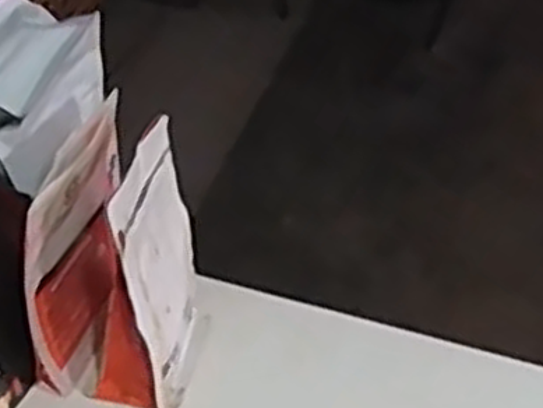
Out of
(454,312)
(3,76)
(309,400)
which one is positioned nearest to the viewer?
(3,76)

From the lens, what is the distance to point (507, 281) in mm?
1832

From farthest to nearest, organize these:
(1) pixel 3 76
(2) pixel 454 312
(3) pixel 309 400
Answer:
(2) pixel 454 312
(3) pixel 309 400
(1) pixel 3 76

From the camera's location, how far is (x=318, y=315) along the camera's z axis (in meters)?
0.723

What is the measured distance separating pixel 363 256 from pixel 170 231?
1274 millimetres

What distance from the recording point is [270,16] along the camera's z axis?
7.990ft

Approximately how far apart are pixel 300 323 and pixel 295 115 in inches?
57.97

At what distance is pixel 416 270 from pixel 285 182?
0.348m

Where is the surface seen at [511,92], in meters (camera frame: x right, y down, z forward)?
(0.575, -0.264, 2.260)

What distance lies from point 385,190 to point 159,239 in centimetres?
145.8

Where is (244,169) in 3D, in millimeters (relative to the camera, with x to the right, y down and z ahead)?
(-55, -71, 2008)

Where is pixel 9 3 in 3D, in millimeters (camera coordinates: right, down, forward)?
(-160, -122, 593)

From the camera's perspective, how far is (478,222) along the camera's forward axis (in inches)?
76.90

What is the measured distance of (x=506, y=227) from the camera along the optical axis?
193.9 centimetres

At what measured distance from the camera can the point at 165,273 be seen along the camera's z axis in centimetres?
62.0

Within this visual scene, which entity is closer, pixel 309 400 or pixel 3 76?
pixel 3 76

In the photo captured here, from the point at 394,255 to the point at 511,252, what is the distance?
0.237 meters

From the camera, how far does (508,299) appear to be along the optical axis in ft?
5.878

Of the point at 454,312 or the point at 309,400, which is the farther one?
the point at 454,312

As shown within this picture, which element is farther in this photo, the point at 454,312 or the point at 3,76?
the point at 454,312

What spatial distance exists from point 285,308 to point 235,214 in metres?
1.178

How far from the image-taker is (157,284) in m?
0.609

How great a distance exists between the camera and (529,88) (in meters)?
2.258
